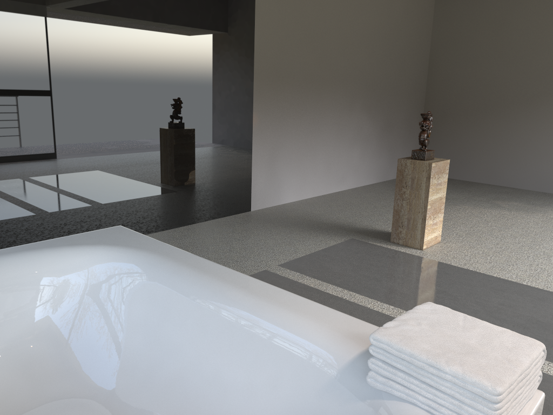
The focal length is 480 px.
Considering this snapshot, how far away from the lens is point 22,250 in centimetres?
202

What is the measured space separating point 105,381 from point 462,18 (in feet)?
21.9

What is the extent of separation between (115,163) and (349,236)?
6.50ft

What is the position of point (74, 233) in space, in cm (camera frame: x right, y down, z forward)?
(-147, 22, 349)

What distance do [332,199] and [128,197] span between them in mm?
2502

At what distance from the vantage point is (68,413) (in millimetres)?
1741

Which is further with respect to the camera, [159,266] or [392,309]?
[392,309]

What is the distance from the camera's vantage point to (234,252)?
361 cm

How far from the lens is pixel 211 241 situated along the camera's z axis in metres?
3.83

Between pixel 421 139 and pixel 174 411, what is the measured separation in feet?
9.34

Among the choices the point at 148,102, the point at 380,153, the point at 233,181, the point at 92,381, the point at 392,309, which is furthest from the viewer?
the point at 380,153

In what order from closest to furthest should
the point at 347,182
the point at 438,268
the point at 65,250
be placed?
the point at 65,250 → the point at 438,268 → the point at 347,182

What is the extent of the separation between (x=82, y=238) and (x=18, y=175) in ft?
4.16

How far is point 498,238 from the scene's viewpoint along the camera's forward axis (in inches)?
165

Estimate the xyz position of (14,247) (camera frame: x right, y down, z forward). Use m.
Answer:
(-1.12, 0.19, 2.05)

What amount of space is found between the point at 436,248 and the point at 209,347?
2651 millimetres

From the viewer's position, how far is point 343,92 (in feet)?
18.5

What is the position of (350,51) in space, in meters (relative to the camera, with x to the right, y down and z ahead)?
(0.86, -1.77, 5.60)

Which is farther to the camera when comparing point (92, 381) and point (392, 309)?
point (392, 309)

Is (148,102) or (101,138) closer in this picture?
(101,138)

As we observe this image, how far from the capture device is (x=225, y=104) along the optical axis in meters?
4.33

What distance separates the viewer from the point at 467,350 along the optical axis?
1.09 m

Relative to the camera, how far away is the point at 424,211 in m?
3.72
